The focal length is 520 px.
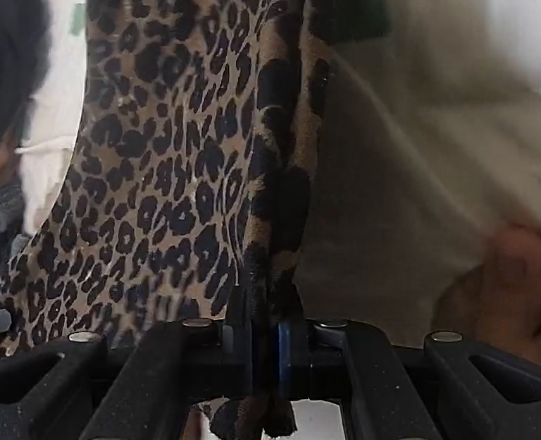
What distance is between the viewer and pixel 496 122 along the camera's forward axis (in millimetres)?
179

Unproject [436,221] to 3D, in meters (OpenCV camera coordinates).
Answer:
(0.066, 0.001, 0.204)

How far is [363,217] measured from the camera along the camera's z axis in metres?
0.233

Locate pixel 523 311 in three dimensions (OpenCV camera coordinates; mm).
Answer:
(88, 33, 167)

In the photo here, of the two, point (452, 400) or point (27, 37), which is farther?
point (27, 37)

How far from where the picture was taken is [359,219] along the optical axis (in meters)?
0.235

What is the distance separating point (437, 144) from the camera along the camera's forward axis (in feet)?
0.660

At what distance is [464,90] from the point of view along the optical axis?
0.620 ft

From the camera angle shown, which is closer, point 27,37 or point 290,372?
point 290,372

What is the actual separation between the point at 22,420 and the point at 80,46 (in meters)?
0.555

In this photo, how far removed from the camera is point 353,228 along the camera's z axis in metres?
0.237

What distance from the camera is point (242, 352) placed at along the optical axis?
0.327ft

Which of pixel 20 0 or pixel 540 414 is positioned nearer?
pixel 540 414

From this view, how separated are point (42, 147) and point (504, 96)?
0.584 metres

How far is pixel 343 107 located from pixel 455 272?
3.53 inches

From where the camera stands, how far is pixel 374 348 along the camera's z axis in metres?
0.091

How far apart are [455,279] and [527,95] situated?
0.077m

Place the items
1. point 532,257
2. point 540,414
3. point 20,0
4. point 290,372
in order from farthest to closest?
point 20,0, point 532,257, point 290,372, point 540,414

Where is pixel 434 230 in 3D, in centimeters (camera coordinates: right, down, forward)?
(6.6, 0.5, 20.5)

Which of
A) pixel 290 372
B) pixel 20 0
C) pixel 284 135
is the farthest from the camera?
pixel 20 0

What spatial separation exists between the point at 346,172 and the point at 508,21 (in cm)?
10.1

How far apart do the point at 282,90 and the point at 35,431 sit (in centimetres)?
9.8

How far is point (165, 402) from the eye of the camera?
0.073m
